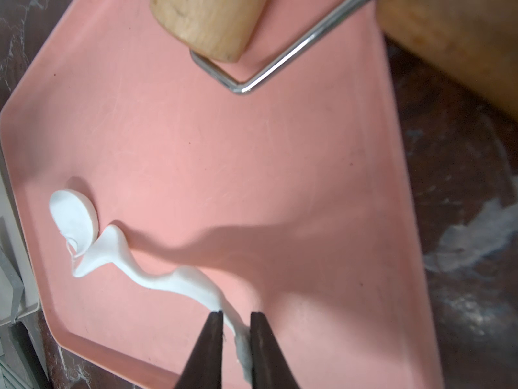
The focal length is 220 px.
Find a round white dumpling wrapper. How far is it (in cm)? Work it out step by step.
Location: (74, 218)
Opposite edges: (61, 190), (90, 245)
Apparent size = √((90 - 61)² + (245 - 190)²) = 62 px
Real size ≈ 5.2 cm
Depth = focal length · real size / apparent size = 220 · 5.2 / 62 = 18.5 cm
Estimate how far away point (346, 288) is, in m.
0.096
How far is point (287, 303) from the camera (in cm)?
11.2
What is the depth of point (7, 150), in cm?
27.0
